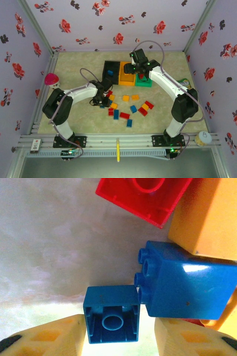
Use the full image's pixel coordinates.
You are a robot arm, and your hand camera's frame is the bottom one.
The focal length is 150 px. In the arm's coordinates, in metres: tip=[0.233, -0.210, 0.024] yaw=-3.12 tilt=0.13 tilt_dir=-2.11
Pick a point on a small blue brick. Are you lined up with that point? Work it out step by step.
Small blue brick: at (111, 313)
Spot straight below the gripper: (120, 312)
Gap right in the picture ~ -0.006 m
Gap up in the picture ~ 0.006 m
Picture right, in the arm's axes = (cos(yaw), sin(yaw)) = (cos(-3.12), sin(-3.12)) = (-1.000, -0.022)
Picture up, in the arm's axes = (-sin(yaw), cos(yaw)) = (0.022, -1.000)
Move = gap right * picture right + gap up * picture up = -0.006 * (-1.000, -0.022) + 0.006 * (0.022, -1.000) = (0.006, -0.006) m
Target = tip + move = (0.233, -0.210) + (0.006, -0.006) = (0.239, -0.216) m
Distance to move = sqrt(0.006**2 + (-0.006)**2) = 0.008 m
Lined up (within 0.02 m)? 0.008 < 0.02, so yes
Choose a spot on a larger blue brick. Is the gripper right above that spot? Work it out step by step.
Larger blue brick: at (185, 289)
Spot straight below the gripper: (120, 312)
Gap right in the picture ~ 0.029 m
Gap up in the picture ~ 0.029 m
Picture right, in the arm's axes = (cos(yaw), sin(yaw)) = (cos(-3.12), sin(-3.12)) = (-1.000, -0.022)
Picture up, in the arm's axes = (-sin(yaw), cos(yaw)) = (0.022, -1.000)
Move = gap right * picture right + gap up * picture up = 0.029 * (-1.000, -0.022) + 0.029 * (0.022, -1.000) = (-0.028, -0.030) m
Target = tip + move = (0.233, -0.210) + (-0.028, -0.030) = (0.205, -0.240) m
Distance to move = sqrt((-0.028)**2 + (-0.030)**2) = 0.041 m
Lined up (within 0.02 m)? 0.041 >= 0.02, so no
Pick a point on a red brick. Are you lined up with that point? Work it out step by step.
Red brick: at (144, 196)
Spot straight below the gripper: (120, 312)
Gap right in the picture ~ 0.009 m
Gap up in the picture ~ 0.068 m
Picture right, in the arm's axes = (cos(yaw), sin(yaw)) = (cos(-3.12), sin(-3.12)) = (-1.000, -0.022)
Picture up, in the arm's axes = (-sin(yaw), cos(yaw)) = (0.022, -1.000)
Move = gap right * picture right + gap up * picture up = 0.009 * (-1.000, -0.022) + 0.068 * (0.022, -1.000) = (-0.008, -0.068) m
Target = tip + move = (0.233, -0.210) + (-0.008, -0.068) = (0.225, -0.278) m
Distance to move = sqrt((-0.008)**2 + (-0.068)**2) = 0.068 m
Lined up (within 0.02 m)? 0.068 >= 0.02, so no
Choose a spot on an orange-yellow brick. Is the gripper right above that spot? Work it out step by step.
Orange-yellow brick: at (207, 219)
Spot straight below the gripper: (120, 312)
Gap right in the picture ~ 0.031 m
Gap up in the picture ~ 0.060 m
Picture right, in the arm's axes = (cos(yaw), sin(yaw)) = (cos(-3.12), sin(-3.12)) = (-1.000, -0.022)
Picture up, in the arm's axes = (-sin(yaw), cos(yaw)) = (0.022, -1.000)
Move = gap right * picture right + gap up * picture up = 0.031 * (-1.000, -0.022) + 0.060 * (0.022, -1.000) = (-0.030, -0.061) m
Target = tip + move = (0.233, -0.210) + (-0.030, -0.061) = (0.203, -0.271) m
Distance to move = sqrt((-0.030)**2 + (-0.061)**2) = 0.068 m
Lined up (within 0.02 m)? 0.068 >= 0.02, so no
